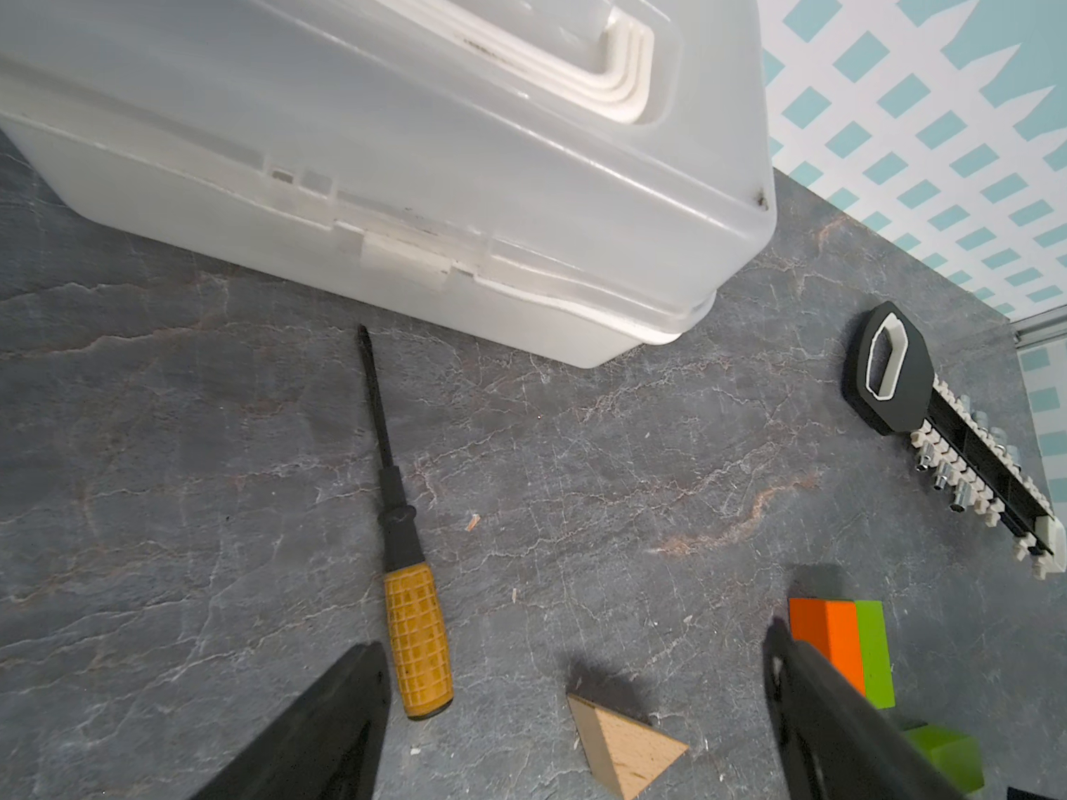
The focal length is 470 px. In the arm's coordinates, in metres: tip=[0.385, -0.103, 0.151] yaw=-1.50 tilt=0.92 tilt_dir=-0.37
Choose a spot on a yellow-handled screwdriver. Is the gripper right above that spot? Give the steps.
Yellow-handled screwdriver: pixel (417, 630)
Going straight down, the gripper lands at: (432, 630)
Offset right in the picture ≈ -0.005 m
Offset up in the picture ≈ 0.000 m
Picture right, in the arm's axes = (cos(yaw), sin(yaw)) = (cos(-1.50), sin(-1.50)) = (0.071, -0.997)
Picture up, in the arm's axes = (-sin(yaw), cos(yaw)) = (0.997, 0.071)
Move = offset right · picture right + offset up · picture up = -0.005 · (0.071, -0.997) + 0.000 · (0.997, 0.071) = (0.000, 0.005) m
New position = tip + move = (0.385, -0.103) + (0.000, 0.005) = (0.385, -0.098) m
Distance to move = √(0.000² + 0.005²) = 0.005 m
Lined up (within 0.02 m)? 0.005 < 0.02, so yes
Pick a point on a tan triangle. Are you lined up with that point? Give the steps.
Tan triangle: pixel (628, 753)
Going straight down, the gripper lands at: (432, 630)
Offset right in the picture ≈ 0.091 m
Offset up in the picture ≈ -0.052 m
Picture right, in the arm's axes = (cos(yaw), sin(yaw)) = (cos(-1.50), sin(-1.50)) = (0.071, -0.997)
Picture up, in the arm's axes = (-sin(yaw), cos(yaw)) = (0.997, 0.071)
Move = offset right · picture right + offset up · picture up = 0.091 · (0.071, -0.997) + (-0.052) · (0.997, 0.071) = (-0.045, -0.094) m
New position = tip + move = (0.385, -0.103) + (-0.045, -0.094) = (0.340, -0.197) m
Distance to move = √((-0.045)² + (-0.094)²) = 0.104 m
Lined up (within 0.02 m)? 0.104 ≥ 0.02, so no
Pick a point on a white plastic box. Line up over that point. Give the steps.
White plastic box: pixel (502, 168)
Going straight down, the gripper lands at: (432, 630)
Offset right in the picture ≈ -0.013 m (measured parallel to the ground, though from here the point appears right of the landing spot)
Offset up in the picture ≈ 0.131 m
Picture right, in the arm's axes = (cos(yaw), sin(yaw)) = (cos(-1.50), sin(-1.50)) = (0.071, -0.997)
Picture up, in the arm's axes = (-sin(yaw), cos(yaw)) = (0.997, 0.071)
Move = offset right · picture right + offset up · picture up = -0.013 · (0.071, -0.997) + 0.131 · (0.997, 0.071) = (0.130, 0.022) m
New position = tip + move = (0.385, -0.103) + (0.130, 0.022) = (0.515, -0.081) m
Distance to move = √(0.130² + 0.022²) = 0.132 m
Already lined up (within 0.02 m)? 0.132 ≥ 0.02, so no
